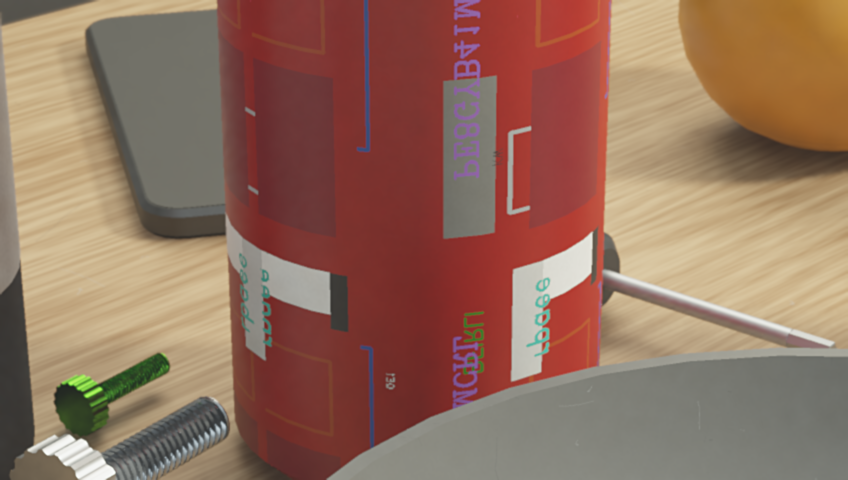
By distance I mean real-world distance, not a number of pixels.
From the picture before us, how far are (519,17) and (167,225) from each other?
17.9cm

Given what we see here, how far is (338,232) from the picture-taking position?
39.7 centimetres

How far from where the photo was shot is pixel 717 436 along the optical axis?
381 millimetres

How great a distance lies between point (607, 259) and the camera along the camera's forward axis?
19.45 inches

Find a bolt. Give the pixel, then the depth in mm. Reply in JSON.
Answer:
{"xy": [94, 399], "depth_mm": 446}

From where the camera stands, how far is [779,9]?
55.3 centimetres

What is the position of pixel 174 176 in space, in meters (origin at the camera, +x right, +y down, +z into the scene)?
(-0.063, -0.016, 0.557)

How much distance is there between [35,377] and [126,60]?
0.596 ft

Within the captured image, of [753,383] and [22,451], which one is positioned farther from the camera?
[22,451]

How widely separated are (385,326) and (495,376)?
0.078 ft

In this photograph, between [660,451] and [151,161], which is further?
[151,161]

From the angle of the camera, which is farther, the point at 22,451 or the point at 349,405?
the point at 22,451

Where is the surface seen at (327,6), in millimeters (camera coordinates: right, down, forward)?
(-17, -40, 380)

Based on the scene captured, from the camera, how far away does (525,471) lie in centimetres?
36.9

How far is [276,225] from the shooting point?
0.404 metres

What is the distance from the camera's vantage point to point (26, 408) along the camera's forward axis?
0.440 meters

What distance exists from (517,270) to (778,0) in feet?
0.586

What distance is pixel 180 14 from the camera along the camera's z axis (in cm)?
67.6
